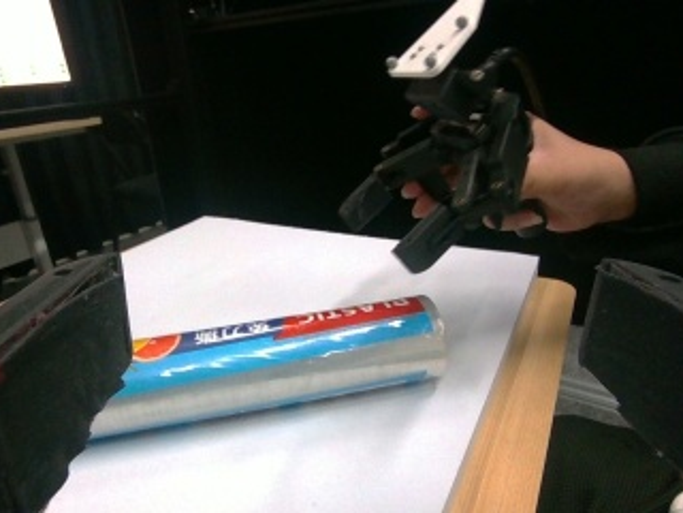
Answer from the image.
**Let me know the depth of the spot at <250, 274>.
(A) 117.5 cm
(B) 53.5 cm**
(B) 53.5 cm

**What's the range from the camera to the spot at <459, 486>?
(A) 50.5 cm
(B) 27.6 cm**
(B) 27.6 cm

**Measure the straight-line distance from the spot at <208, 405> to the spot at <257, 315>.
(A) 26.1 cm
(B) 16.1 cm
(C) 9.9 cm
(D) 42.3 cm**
(B) 16.1 cm

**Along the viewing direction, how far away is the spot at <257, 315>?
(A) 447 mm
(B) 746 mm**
(A) 447 mm

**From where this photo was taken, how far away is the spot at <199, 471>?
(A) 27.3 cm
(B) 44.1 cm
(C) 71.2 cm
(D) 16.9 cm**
(A) 27.3 cm

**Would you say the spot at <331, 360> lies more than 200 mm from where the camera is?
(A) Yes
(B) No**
(A) Yes

